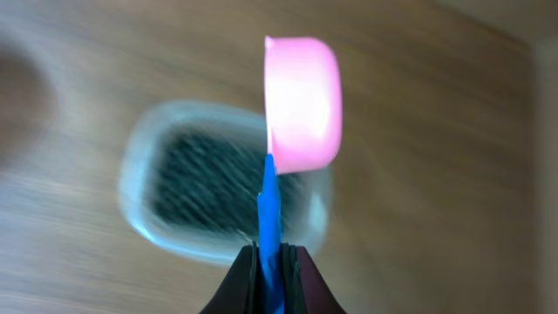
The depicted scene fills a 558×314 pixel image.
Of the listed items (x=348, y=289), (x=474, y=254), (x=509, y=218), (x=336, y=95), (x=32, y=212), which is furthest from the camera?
(x=509, y=218)

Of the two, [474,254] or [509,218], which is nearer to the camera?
[474,254]

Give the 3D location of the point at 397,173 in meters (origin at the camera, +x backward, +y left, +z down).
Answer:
(-0.366, -0.157, 0.022)

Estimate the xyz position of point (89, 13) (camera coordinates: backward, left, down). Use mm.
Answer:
(-284, 190, -145)

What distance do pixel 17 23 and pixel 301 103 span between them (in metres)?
0.307

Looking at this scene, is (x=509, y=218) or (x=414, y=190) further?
(x=509, y=218)

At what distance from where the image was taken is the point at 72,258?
0.248m

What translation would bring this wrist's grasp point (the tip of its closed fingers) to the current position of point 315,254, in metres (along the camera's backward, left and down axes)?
(-0.220, -0.044, 0.074)

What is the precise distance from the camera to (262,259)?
0.265ft

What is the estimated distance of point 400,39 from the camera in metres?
0.405

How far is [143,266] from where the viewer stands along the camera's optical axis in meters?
0.264

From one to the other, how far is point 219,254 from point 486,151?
41.1 cm

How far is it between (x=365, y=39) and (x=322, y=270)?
30.5cm

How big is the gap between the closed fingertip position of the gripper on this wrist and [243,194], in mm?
197

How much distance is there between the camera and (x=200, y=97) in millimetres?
305

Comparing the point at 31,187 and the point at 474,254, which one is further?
the point at 474,254

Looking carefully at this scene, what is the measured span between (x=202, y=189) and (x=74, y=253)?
4.86 inches

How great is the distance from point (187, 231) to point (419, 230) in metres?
0.287

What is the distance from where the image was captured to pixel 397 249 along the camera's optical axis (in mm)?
348

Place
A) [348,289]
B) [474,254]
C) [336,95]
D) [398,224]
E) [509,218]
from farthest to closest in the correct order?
[509,218] → [474,254] → [398,224] → [348,289] → [336,95]

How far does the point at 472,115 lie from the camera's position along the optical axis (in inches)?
16.72

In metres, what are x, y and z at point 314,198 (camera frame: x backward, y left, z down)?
(-0.324, -0.044, 0.048)

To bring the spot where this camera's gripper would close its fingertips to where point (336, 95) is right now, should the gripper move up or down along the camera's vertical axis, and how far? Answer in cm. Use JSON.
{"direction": "up", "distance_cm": 6.3}

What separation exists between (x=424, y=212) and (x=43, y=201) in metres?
0.420

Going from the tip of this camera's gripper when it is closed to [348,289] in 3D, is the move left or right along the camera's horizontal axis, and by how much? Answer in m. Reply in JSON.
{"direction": "right", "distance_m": 0.083}

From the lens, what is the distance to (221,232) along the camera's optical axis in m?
0.280

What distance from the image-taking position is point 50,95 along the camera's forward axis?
263 mm
